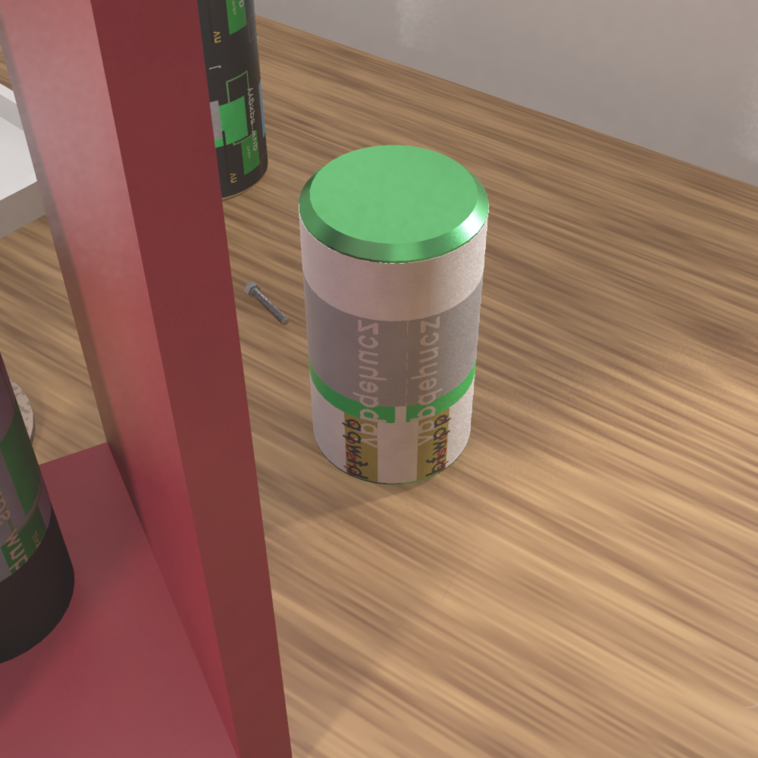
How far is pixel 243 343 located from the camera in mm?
502

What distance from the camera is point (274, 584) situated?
1.342 ft

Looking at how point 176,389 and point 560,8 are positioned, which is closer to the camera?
point 176,389

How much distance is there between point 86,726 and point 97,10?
0.256 meters

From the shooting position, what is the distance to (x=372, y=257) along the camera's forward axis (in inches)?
14.08

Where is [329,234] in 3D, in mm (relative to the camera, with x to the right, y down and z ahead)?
(-16, -48, 363)

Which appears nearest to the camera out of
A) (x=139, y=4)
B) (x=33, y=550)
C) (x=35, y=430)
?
(x=139, y=4)

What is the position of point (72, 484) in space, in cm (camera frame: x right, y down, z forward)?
(-11.8, 4.1, 42.2)

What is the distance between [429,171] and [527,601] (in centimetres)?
16.0

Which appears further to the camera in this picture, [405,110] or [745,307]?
[405,110]

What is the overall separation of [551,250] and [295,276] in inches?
5.08

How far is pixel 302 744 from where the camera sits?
14.33 inches

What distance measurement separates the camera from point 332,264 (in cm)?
36.8

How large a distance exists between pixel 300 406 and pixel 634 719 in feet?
0.621

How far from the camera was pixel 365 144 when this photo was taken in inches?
24.35

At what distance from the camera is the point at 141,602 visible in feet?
1.261

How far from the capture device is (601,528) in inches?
16.81
